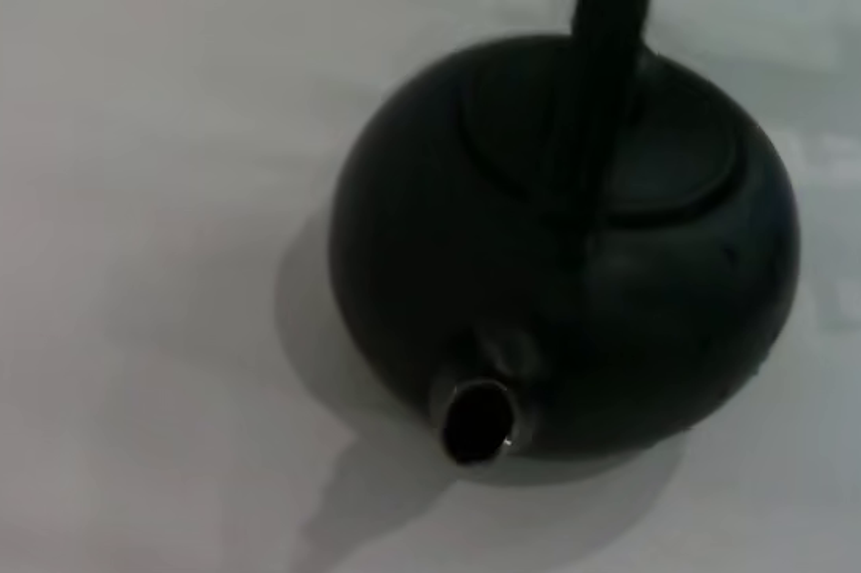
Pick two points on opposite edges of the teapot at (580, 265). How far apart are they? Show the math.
Physical span ≈ 12.5 cm
Edge pixels: (415, 78), (711, 413)
Span in the image = √((711 − 415)² + (413 − 78)²) = 447 px
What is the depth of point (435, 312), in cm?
24.3
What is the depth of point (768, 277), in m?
0.25
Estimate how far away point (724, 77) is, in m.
0.43
